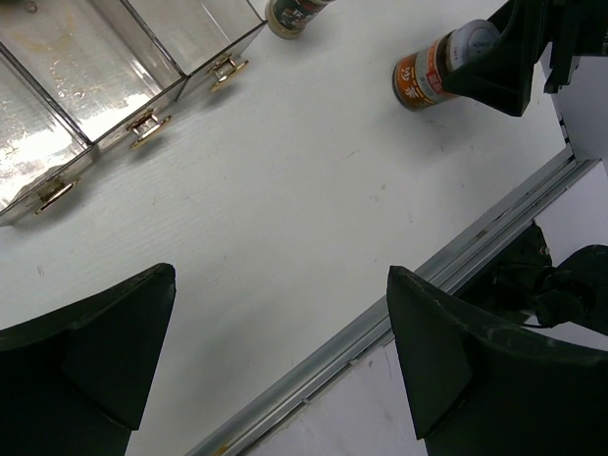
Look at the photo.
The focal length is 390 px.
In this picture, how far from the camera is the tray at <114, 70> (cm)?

~30.4 cm

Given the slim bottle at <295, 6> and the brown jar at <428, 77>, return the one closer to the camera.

The slim bottle

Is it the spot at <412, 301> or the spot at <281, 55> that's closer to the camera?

The spot at <412, 301>

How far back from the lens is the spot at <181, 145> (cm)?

~33.0 cm

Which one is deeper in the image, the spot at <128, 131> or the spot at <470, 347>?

The spot at <128, 131>

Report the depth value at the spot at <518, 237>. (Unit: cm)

~52.9 cm

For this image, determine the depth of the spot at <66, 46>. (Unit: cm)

~28.8 cm

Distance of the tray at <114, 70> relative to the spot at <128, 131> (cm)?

~6.5 cm

